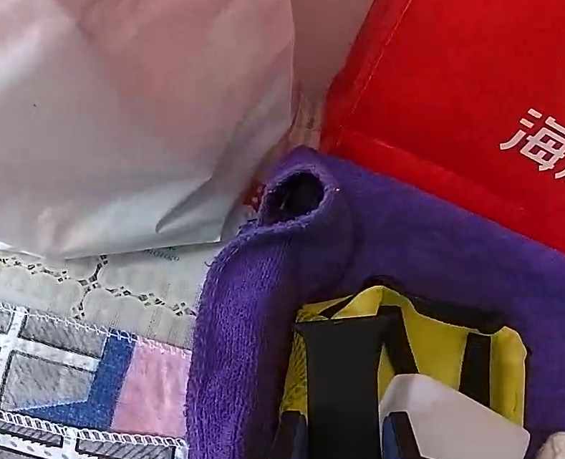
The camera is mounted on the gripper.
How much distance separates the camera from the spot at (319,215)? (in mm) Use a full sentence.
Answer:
The spot at (319,215) has a depth from the camera of 141 mm.
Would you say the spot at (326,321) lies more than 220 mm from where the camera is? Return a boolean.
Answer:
False
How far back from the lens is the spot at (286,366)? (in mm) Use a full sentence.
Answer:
The distance from the camera to the spot at (286,366) is 146 mm.
